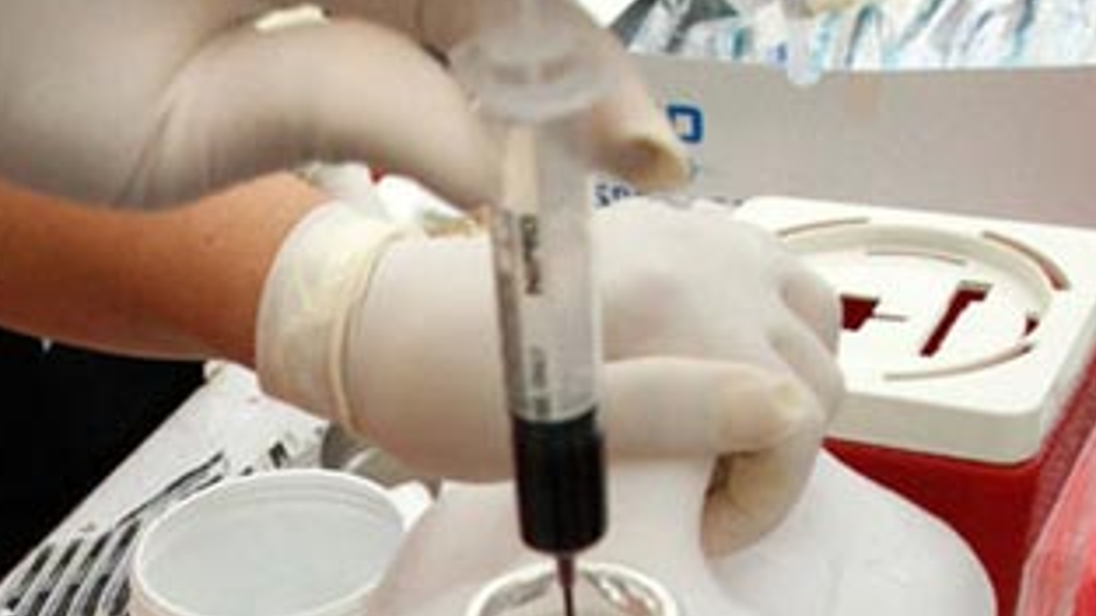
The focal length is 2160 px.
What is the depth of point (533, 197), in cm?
47.2
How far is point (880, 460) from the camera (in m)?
0.614
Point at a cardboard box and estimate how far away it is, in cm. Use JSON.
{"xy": [957, 113], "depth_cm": 96.1}
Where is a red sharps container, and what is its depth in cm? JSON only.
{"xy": [982, 456], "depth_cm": 59.9}
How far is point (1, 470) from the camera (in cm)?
97.2
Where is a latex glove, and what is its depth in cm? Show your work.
Pixel: (663, 348)
Edge pixels: (264, 320), (838, 376)
Apparent size = sqrt((838 - 264)**2 + (376 - 320)**2) = 577 px
Physical size ~ 16.3 cm
Distance = focal length * physical size / apparent size = 2160 * 16.3 / 577 = 61.0 cm
